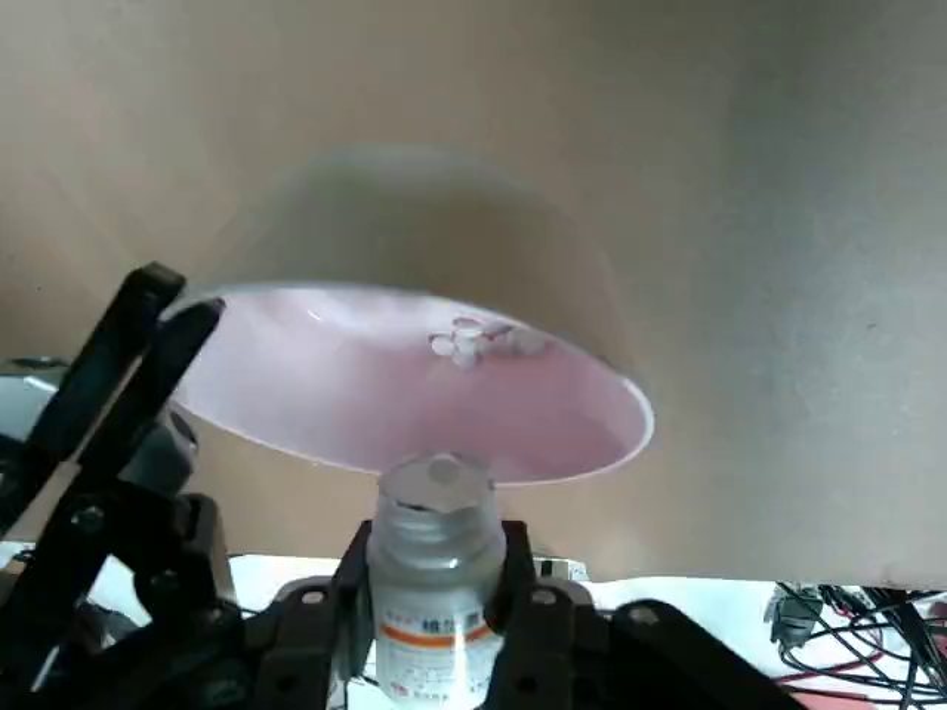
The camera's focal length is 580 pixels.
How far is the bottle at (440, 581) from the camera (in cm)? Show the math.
Actual size ≈ 2.7 cm
Opposite edges: (370, 581), (497, 581)
Apparent size = 497 − 370 = 127 px
Distance from the camera = focal length × actual size ÷ apparent size = 580 × 2.7 ÷ 127 = 12.3 cm
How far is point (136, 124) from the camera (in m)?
0.323
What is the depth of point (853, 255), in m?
0.297
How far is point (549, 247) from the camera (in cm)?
10.6
